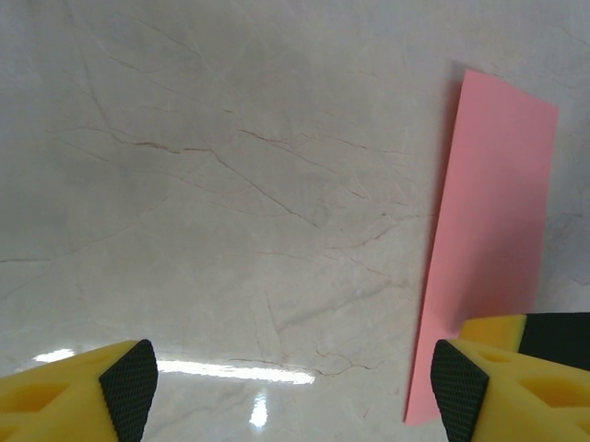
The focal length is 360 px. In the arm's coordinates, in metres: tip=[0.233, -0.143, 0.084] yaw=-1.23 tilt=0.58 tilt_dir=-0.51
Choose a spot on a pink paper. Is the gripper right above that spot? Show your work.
Pink paper: pixel (489, 239)
Going straight down, the gripper lands at: (220, 293)
Offset right in the image: about 0.164 m
Offset up in the image: about 0.012 m
Image right, in the arm's axes = (cos(yaw), sin(yaw)) = (cos(-1.23), sin(-1.23)) = (0.334, -0.942)
Image up, in the arm's axes = (-sin(yaw), cos(yaw)) = (0.942, 0.334)
Move = offset right * image right + offset up * image up = 0.164 * (0.334, -0.942) + 0.012 * (0.942, 0.334) = (0.066, -0.150) m
Target = tip + move = (0.233, -0.143) + (0.066, -0.150) = (0.299, -0.293) m
Length of the move = sqrt(0.066^2 + (-0.150)^2) = 0.164 m
Lined up (within 0.02 m)? 0.164 >= 0.02, so no
